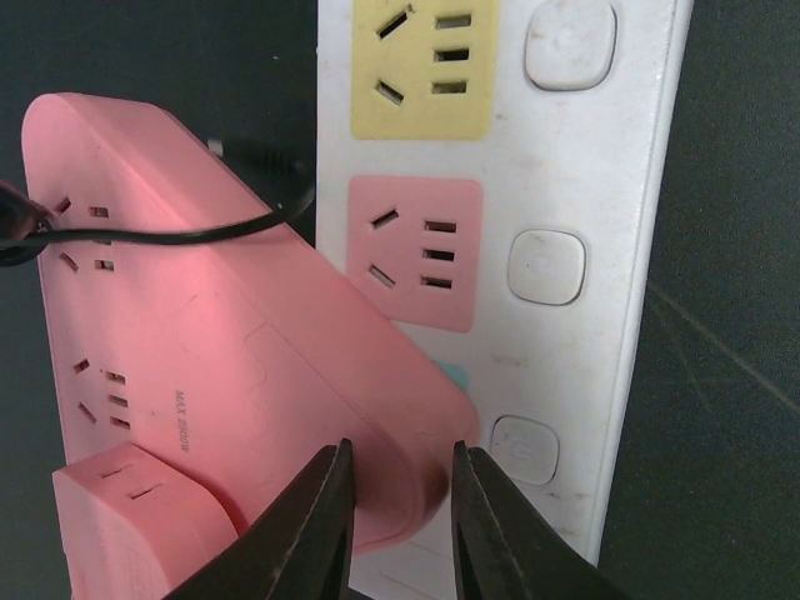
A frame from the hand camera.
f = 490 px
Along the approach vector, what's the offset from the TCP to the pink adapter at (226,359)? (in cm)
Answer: 1.2 centimeters
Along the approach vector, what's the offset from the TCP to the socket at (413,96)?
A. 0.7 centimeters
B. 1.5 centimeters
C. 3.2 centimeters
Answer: C.
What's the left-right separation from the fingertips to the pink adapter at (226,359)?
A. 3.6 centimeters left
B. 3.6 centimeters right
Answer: A.
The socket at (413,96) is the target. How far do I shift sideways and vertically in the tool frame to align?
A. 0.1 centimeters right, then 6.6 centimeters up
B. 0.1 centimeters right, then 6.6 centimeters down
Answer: A.
